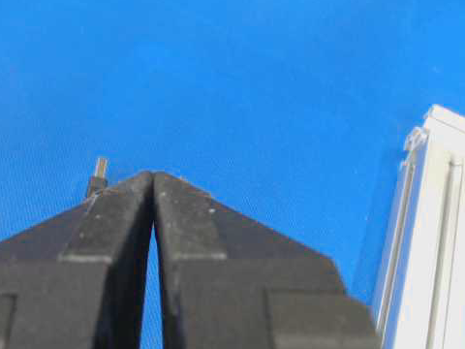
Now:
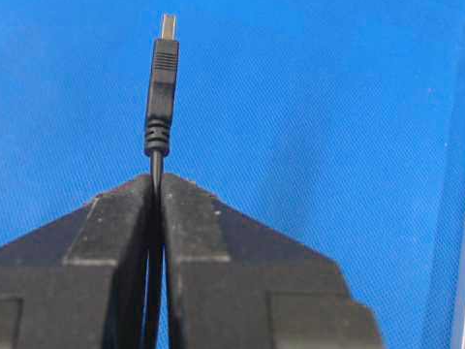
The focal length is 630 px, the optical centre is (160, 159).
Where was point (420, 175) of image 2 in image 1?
[344, 239]
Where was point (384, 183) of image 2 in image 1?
[311, 241]
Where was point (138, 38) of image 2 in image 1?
[109, 89]
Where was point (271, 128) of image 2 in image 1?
[218, 181]
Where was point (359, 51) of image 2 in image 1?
[301, 130]
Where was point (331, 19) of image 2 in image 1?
[280, 101]
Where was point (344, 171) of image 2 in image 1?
[278, 226]
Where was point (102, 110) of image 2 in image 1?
[69, 143]
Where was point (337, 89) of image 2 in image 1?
[279, 158]
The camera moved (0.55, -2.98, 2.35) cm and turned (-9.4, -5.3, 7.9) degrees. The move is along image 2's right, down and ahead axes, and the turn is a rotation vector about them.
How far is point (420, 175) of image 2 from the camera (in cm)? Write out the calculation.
Same point in image 1: (344, 239)
Lens distortion: small
With the camera's turn undone = (344, 239) rotated by (9.4, 5.3, -7.9) degrees = (411, 106)
Shift in y = 106 - 175 = -69 px
Pixels from centre = 106 - 159 = -53 px
Depth = (focal length · move down - pixels from centre · move ahead) / shift = (630 · (-2.98) - (-53) · 2.35) / (-69) = (-1877.4 - (-124.55)) / (-69) = -1752.85 / (-69) = 25.4 cm
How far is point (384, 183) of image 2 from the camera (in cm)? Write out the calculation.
Same point in image 1: (311, 241)
Lens distortion: small
With the camera's turn undone = (311, 241) rotated by (9.4, 5.3, -7.9) degrees = (376, 112)
Shift in y = 112 - 183 = -71 px
Pixels from centre = 112 - 159 = -47 px
Depth = (focal length · move down - pixels from centre · move ahead) / shift = (630 · (-2.98) - (-47) · 2.35) / (-71) = (-1877.4 - (-110.45)) / (-71) = -1766.95 / (-71) = 24.9 cm
